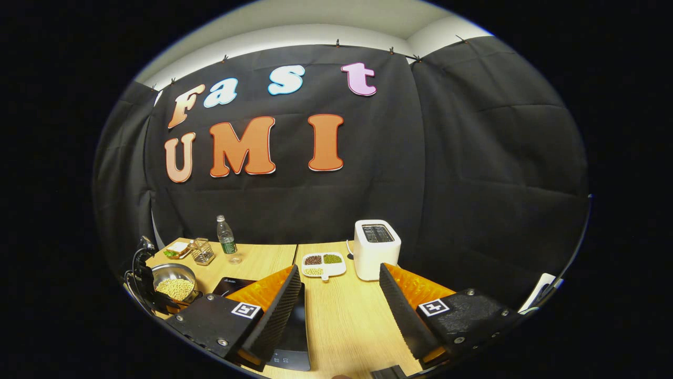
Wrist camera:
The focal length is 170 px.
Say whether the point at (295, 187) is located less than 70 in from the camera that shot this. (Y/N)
Y

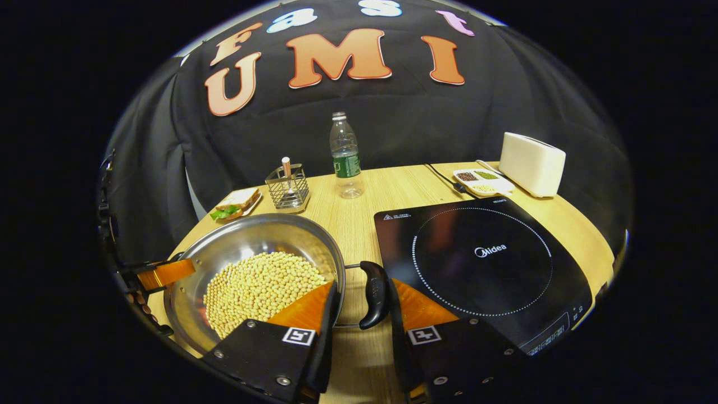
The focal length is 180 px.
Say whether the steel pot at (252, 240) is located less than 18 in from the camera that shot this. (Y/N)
Y

